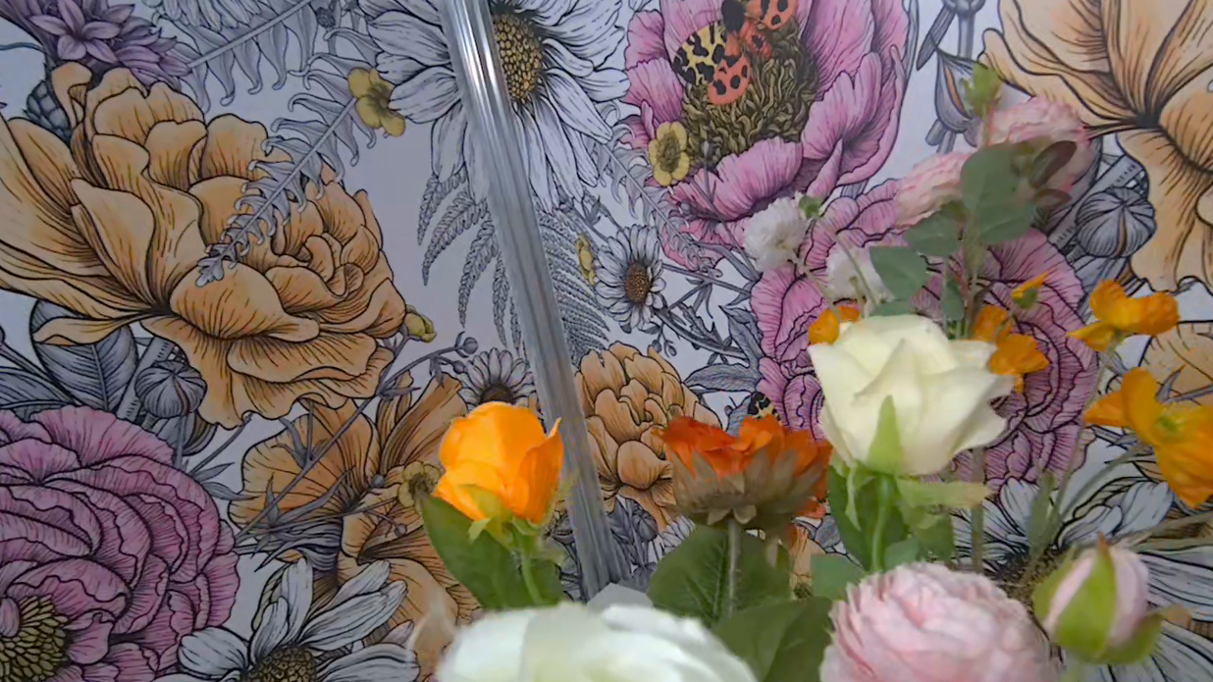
(1) Does the width of the white rose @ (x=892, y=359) exceed 1.1 in? Answer in JSON.
Solution: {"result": true}
(2) From the camera's view, to reach the orange flower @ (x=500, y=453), which way must the white rose travel horizontally? Answer in JSON.
Solution: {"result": "left"}
(3) I'm curious, is the orange flower wider than 1.2 in? Answer in JSON.
Solution: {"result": true}
